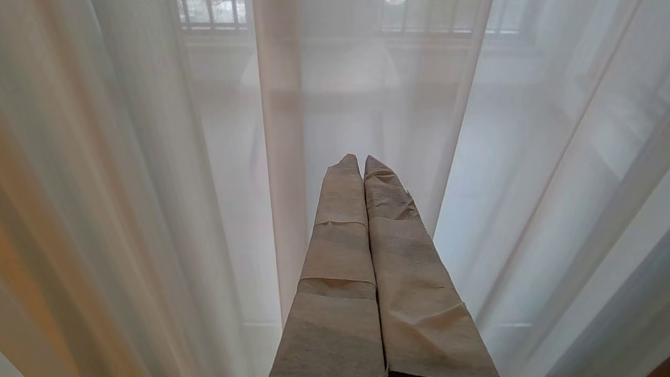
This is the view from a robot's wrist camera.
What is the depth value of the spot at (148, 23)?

It's 49.9 cm away.

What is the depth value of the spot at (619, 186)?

It's 68.6 cm away.

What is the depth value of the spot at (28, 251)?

It's 58.4 cm away.

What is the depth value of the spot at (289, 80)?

It's 55.8 cm away.

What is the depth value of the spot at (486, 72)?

It's 57.3 cm away.

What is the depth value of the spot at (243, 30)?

It's 51.5 cm away.

